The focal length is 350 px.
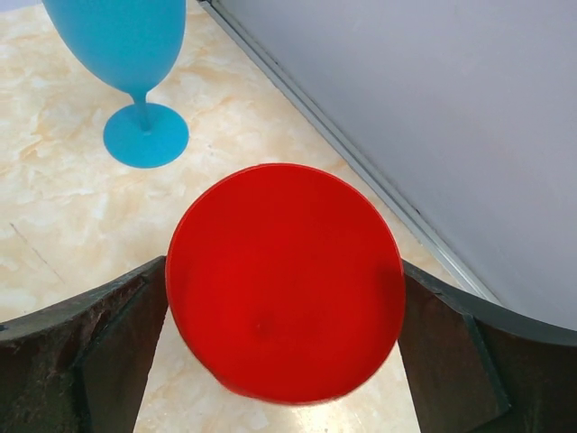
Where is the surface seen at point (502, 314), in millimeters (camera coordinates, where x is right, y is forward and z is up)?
(55, 90, -24)

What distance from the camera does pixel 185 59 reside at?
0.382m

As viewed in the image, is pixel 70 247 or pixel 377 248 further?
pixel 70 247

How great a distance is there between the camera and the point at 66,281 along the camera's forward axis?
256 millimetres

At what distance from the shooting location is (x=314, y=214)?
0.139 meters

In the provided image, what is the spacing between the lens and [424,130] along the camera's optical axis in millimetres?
334

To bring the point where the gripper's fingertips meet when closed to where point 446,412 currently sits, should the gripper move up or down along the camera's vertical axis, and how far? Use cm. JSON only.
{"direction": "down", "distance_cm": 3.4}

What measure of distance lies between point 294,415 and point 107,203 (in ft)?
0.720

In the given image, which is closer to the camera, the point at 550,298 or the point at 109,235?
the point at 109,235

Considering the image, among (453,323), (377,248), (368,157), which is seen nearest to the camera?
(453,323)

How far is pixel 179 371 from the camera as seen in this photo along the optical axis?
0.244 m

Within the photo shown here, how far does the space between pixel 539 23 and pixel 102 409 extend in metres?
0.308

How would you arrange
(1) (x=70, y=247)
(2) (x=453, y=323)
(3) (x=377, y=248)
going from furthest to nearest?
(1) (x=70, y=247), (3) (x=377, y=248), (2) (x=453, y=323)

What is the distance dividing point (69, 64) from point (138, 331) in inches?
13.57

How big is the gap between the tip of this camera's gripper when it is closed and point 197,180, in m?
0.192

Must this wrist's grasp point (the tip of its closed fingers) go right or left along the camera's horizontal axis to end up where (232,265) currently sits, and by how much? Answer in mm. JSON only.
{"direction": "left", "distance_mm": 19}

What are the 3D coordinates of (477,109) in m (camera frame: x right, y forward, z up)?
(0.154, 0.285, 0.089)

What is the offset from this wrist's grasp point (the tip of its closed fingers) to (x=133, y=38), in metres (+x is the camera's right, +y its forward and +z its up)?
(-0.086, 0.054, 0.125)

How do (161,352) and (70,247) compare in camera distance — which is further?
(70,247)

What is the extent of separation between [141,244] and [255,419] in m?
0.155

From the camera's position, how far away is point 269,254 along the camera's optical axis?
14.5cm

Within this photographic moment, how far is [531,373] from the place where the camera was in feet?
0.211

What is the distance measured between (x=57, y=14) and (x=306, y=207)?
0.586 feet

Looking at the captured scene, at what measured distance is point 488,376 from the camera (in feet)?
0.254

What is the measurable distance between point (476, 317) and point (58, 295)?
0.270 metres

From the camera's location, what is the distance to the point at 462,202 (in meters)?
0.339

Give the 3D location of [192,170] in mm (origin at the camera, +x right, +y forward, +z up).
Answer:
(-87, 320, 45)
